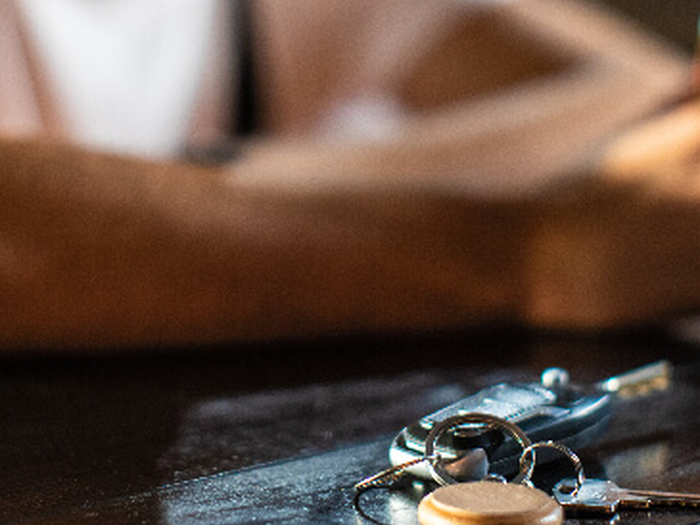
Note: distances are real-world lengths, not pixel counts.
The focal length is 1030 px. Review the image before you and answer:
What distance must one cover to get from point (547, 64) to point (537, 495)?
108cm

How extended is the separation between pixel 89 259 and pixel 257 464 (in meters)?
0.28

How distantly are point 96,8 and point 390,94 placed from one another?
460 millimetres

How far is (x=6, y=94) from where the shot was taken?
133cm

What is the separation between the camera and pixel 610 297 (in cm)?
78

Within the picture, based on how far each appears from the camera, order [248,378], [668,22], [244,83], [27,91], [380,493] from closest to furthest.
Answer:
1. [380,493]
2. [248,378]
3. [27,91]
4. [244,83]
5. [668,22]

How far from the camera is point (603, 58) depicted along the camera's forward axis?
48.0 inches

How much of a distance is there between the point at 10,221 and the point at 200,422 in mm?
225

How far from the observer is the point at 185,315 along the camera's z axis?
718 millimetres

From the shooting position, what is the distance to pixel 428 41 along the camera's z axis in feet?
5.11

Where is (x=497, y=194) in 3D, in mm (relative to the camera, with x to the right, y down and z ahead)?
(115, -53, 809)

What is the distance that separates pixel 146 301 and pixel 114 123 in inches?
33.7

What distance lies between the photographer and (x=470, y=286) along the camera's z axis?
0.79m

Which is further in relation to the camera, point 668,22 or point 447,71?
point 668,22

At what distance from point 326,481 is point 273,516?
0.15ft

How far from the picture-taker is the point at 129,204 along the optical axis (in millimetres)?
707

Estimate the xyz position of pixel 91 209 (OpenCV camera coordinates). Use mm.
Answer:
(-174, -35, 695)

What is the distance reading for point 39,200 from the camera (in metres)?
0.68

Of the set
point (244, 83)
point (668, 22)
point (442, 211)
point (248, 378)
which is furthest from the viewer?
point (668, 22)

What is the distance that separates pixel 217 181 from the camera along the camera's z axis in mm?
745

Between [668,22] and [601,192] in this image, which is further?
[668,22]

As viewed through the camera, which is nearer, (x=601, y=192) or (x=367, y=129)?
(x=601, y=192)

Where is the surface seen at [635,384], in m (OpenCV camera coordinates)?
(0.16, 0.07, 0.59)
